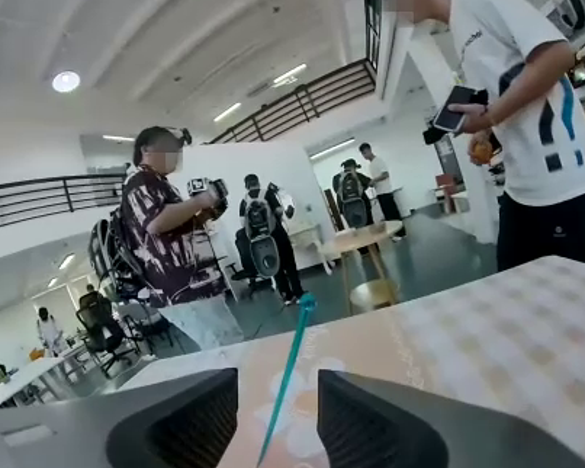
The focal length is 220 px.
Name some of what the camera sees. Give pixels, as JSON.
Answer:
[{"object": "star stick", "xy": [282, 384]}]

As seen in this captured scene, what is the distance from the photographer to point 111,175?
4.043 metres

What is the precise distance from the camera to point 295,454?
18.1cm

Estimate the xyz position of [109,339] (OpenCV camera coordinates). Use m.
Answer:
(-2.567, 1.402, 2.264)

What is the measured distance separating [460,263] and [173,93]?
291.29 inches

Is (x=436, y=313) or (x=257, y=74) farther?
(x=257, y=74)

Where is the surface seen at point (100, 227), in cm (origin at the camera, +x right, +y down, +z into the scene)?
(-88.0, -5.8, 81.6)

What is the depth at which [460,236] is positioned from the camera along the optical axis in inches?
105.50

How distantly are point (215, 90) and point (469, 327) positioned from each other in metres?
7.599

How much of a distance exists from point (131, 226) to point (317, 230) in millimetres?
2649

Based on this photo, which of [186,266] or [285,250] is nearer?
[186,266]

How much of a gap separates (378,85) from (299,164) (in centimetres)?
231.0

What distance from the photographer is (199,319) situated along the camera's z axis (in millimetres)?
874

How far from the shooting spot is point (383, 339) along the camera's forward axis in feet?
1.139

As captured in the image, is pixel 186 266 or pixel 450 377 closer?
pixel 450 377

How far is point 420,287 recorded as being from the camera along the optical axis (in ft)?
6.319

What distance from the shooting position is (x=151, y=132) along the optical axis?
0.946 metres

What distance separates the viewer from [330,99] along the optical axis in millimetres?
4385
